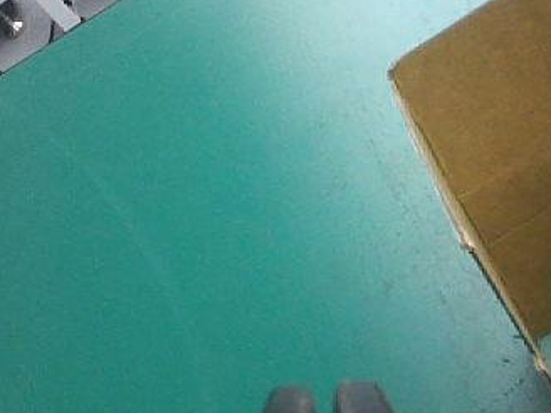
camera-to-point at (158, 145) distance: 596 mm.
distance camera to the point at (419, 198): 478 mm.
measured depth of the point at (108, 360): 518 mm.
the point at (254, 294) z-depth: 495 mm.
